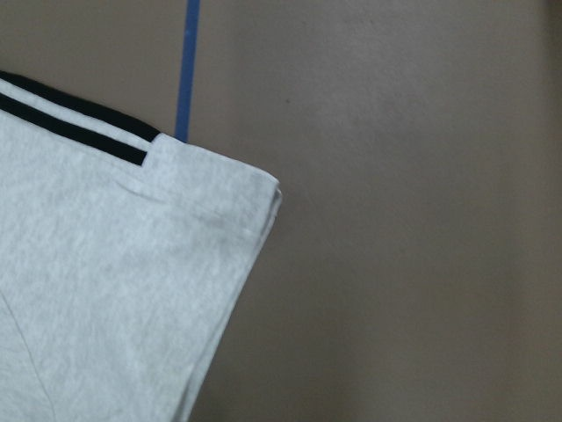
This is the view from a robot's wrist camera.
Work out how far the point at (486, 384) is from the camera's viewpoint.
Roughly 25.1 centimeters
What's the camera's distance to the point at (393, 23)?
Roughly 28.9 centimeters
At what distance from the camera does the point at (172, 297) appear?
Roughly 27.7 centimeters
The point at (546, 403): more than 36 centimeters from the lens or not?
Nope
